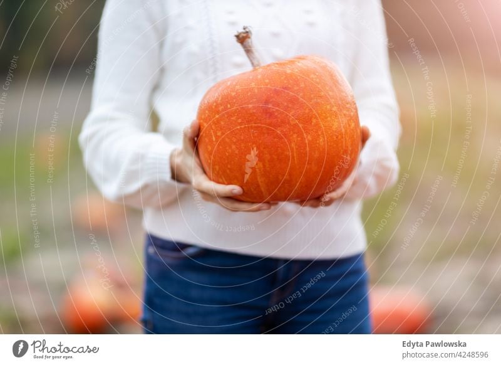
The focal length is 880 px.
### So how far away from us is the point at (114,22) in this picture in feet? A rough figure will do. Reply in plain English.
The point at (114,22) has a depth from the camera of 4 feet.

### If I'm looking through this camera, how far away is the blue jeans in feet? A rough figure will do. Reply in plain English.
The depth at the blue jeans is 4 feet.

### What depth would a depth sensor at the camera report for the orange pumpkin at (280,130) in feet? A rough figure will do. Reply in plain English.
Along the camera's viewing axis, the orange pumpkin at (280,130) is 4 feet out.

### The point at (344,134) is less than 2.3 feet from camera, true?
no

### Does the point at (206,121) fall at a range of less than 2.1 feet from the camera?
no

### What is the direct line distance between the blue jeans at (250,293) and the orange pumpkin at (280,130) in feet? A rough figure will do. Reply in plain English.
distance from the blue jeans at (250,293) to the orange pumpkin at (280,130) is roughly 1 foot

